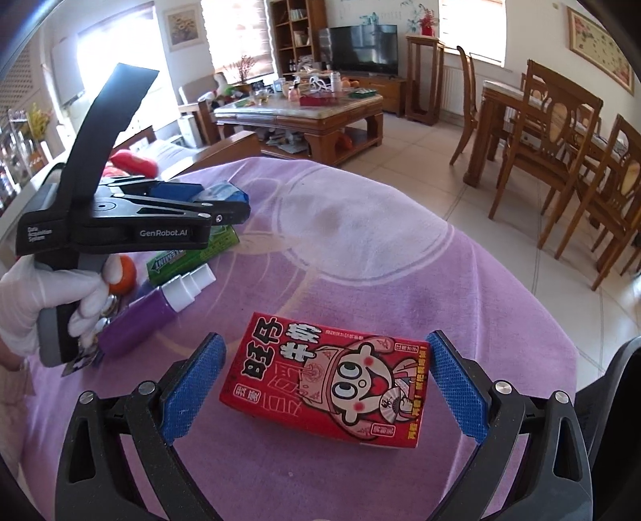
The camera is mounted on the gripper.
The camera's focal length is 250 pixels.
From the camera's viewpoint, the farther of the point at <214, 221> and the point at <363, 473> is the point at <214, 221>.
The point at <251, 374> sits 10 centimeters from the camera.
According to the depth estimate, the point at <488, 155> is 168 centimeters from the camera.
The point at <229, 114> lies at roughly 178 centimeters from the camera.
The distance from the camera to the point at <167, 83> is 203 centimeters.
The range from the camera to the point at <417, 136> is 203 centimeters.
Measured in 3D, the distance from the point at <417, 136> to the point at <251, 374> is 255 centimeters.
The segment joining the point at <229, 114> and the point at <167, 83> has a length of 156 centimeters.
